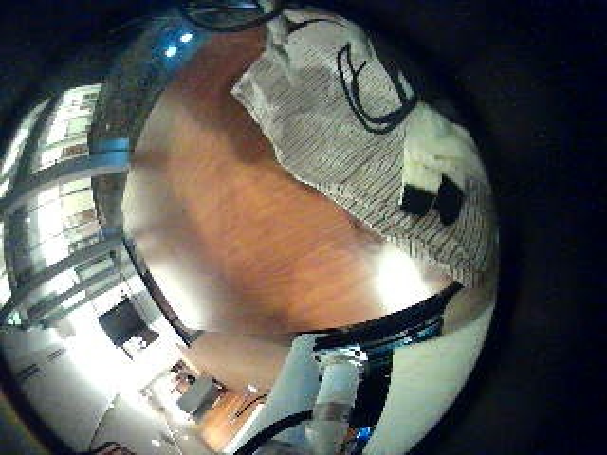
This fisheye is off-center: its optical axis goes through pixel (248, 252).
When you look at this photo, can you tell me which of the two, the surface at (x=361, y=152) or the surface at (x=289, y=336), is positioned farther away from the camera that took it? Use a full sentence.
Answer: Out of the surface at (x=361, y=152) and the surface at (x=289, y=336), the one further from the camera is the surface at (x=289, y=336).
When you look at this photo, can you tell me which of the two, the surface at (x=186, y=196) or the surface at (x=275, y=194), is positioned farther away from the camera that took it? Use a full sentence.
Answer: Out of the surface at (x=186, y=196) and the surface at (x=275, y=194), the one further from the camera is the surface at (x=186, y=196).
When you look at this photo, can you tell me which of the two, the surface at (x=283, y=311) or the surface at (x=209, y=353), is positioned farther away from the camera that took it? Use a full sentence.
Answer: Out of the surface at (x=283, y=311) and the surface at (x=209, y=353), the one further from the camera is the surface at (x=209, y=353).
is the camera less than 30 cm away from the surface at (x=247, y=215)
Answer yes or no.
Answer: Yes.
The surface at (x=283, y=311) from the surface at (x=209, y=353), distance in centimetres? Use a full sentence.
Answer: The actual distance between the surface at (x=283, y=311) and the surface at (x=209, y=353) is close to 351.0 cm.
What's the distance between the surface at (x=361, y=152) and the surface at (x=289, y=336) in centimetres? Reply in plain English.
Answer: Straight-line distance, the surface at (x=361, y=152) to the surface at (x=289, y=336): 157.5 cm.
